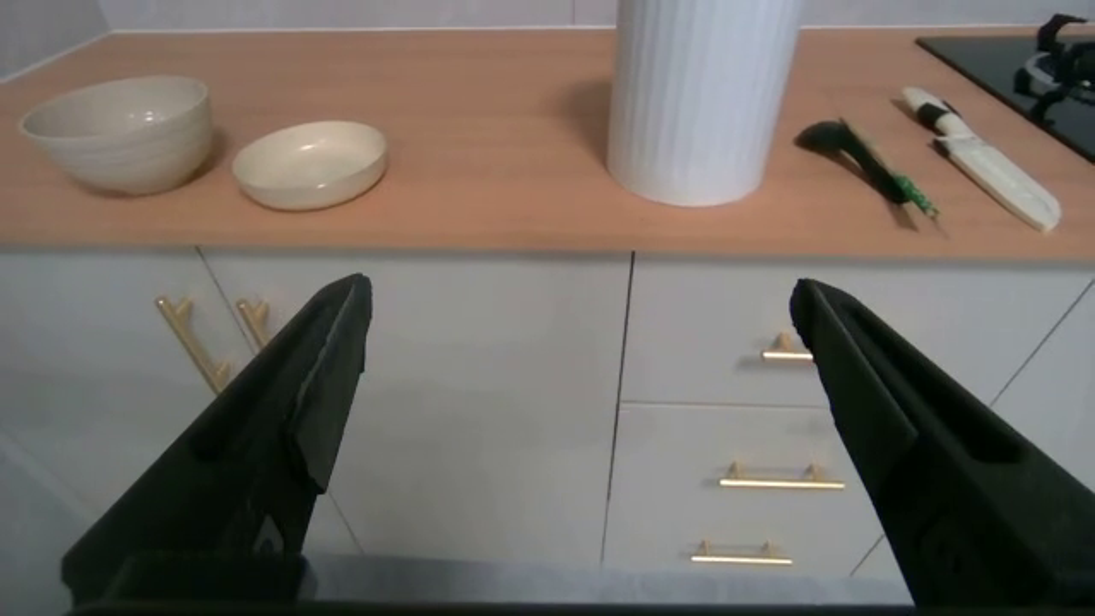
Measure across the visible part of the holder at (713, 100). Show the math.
Actual size ≈ 12.7 cm
Endpoints: (611, 93), (780, 106)
Apparent size = √((780 − 611)² + (106 − 93)²) = 169 px
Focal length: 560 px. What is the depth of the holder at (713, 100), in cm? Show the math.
Distance from the camera = focal length × actual size ÷ apparent size = 560 × 12.7 ÷ 169 = 42.1 cm
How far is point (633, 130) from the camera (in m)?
0.436
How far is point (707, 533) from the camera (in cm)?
80.0
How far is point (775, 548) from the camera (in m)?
0.830
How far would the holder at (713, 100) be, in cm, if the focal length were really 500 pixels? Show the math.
Distance from the camera = focal length × actual size ÷ apparent size = 500 × 12.7 ÷ 169 = 37.6 cm
